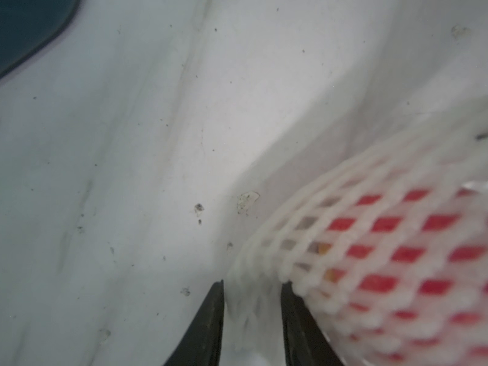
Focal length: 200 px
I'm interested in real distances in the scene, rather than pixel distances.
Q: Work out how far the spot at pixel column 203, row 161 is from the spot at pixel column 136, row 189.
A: 3.5 centimetres.
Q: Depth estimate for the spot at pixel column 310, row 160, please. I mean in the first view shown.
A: 10.1 centimetres.
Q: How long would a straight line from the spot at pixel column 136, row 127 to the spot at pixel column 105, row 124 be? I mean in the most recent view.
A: 1.5 centimetres.
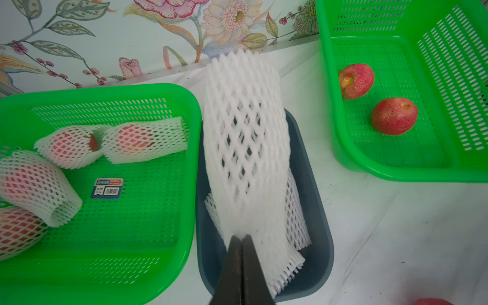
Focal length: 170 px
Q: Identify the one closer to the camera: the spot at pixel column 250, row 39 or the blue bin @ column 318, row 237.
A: The blue bin @ column 318, row 237.
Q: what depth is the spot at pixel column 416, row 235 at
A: 25.3 centimetres.
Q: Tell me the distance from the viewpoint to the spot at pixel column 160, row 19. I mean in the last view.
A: 33.5 centimetres.
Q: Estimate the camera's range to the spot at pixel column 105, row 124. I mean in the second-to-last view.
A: 10.2 centimetres.
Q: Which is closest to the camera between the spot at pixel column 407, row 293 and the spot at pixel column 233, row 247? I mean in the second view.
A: The spot at pixel column 233, row 247.
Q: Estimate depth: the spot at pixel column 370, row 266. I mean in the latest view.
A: 24.4 centimetres.
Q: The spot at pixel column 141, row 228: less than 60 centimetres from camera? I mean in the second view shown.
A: Yes.
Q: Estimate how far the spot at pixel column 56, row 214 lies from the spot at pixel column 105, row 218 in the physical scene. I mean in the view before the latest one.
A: 2.3 centimetres.
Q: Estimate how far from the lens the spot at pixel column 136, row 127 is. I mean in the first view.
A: 10.2 centimetres.
